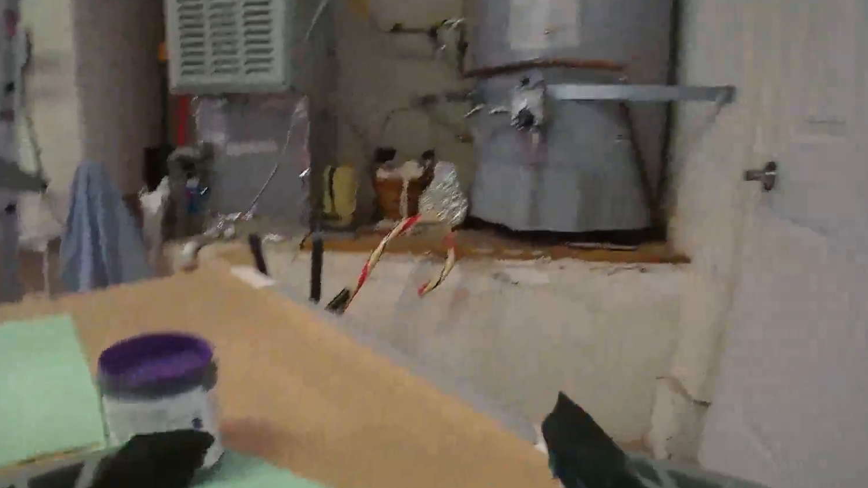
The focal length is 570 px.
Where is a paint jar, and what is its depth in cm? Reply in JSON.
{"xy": [155, 379], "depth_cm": 31.4}
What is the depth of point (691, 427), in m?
1.548
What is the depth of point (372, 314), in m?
1.686
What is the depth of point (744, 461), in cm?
130.2
